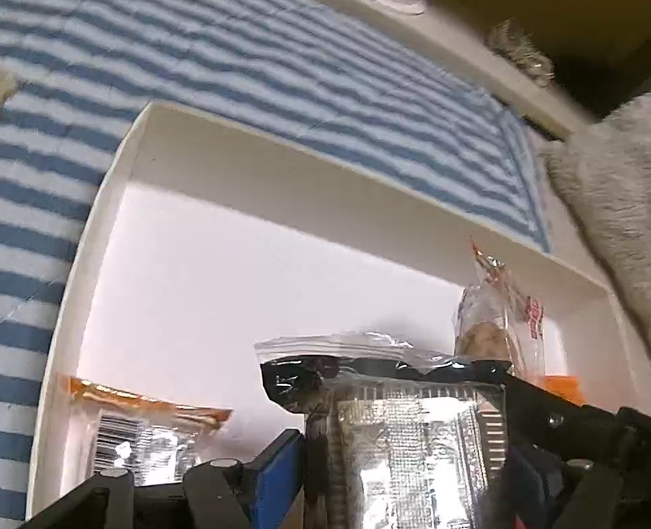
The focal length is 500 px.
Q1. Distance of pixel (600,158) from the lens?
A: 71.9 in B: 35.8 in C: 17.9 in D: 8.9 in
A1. C

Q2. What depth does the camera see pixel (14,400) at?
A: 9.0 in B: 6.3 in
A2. B

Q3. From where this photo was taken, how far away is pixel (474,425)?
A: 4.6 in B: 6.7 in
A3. A

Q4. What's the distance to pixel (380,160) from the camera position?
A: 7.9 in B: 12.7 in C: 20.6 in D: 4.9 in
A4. B

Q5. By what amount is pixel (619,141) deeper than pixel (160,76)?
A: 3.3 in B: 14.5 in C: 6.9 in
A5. C

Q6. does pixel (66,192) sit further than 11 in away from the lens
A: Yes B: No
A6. B

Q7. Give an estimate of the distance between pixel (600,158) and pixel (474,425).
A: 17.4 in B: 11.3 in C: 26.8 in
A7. A

